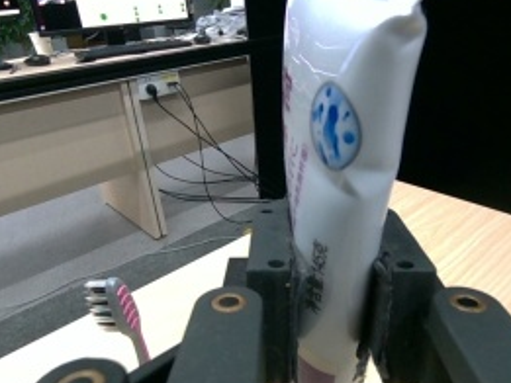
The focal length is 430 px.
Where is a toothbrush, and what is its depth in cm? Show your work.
Pixel: (112, 307)
Opposite edges: (103, 327), (137, 312)
Span in the image = sqrt((137 - 103)**2 + (327 - 312)**2) = 37 px
Real span ~ 1.6 cm
Distance = focal length * real span / span in the image = 430 * 1.6 / 37 = 18.6 cm
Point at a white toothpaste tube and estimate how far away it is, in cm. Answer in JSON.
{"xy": [355, 20], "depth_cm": 5.9}
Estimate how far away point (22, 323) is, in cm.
139.3
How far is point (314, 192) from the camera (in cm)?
7.4
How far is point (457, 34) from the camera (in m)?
1.04
